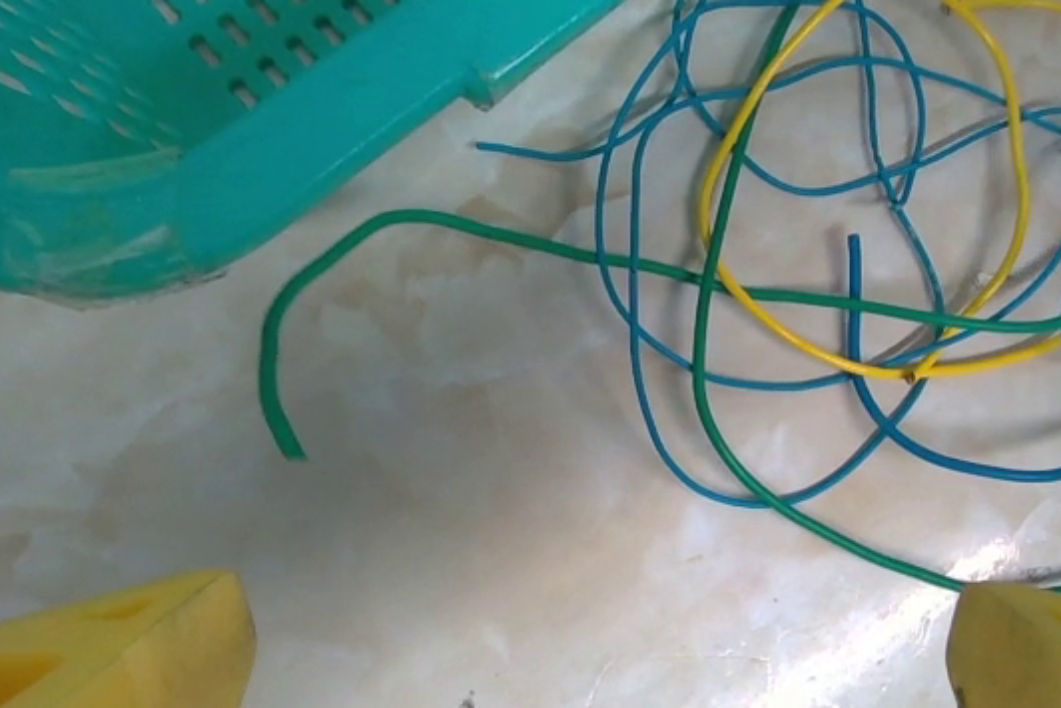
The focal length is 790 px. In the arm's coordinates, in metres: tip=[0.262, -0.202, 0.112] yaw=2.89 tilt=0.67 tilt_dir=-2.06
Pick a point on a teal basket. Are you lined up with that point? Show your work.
Teal basket: pixel (212, 24)
Where the gripper would land if lowered vertically: (526, 550)
Gap right in the image ≈ -0.083 m
Gap up in the image ≈ 0.128 m
Image right, in the arm's axes = (cos(yaw), sin(yaw)) = (cos(2.89), sin(2.89)) = (-0.969, 0.249)
Image up, in the arm's axes = (-sin(yaw), cos(yaw)) = (-0.249, -0.969)
Move = gap right × image right + gap up × image up = -0.083 × (-0.969, 0.249) + 0.128 × (-0.249, -0.969) = (0.049, -0.145) m
Target = tip + move = (0.262, -0.202) + (0.049, -0.145) = (0.311, -0.347) m
Length of the move = √(0.049² + (-0.145)²) = 0.153 m
Lined up (within 0.02 m)? 0.153 ≥ 0.02, so no
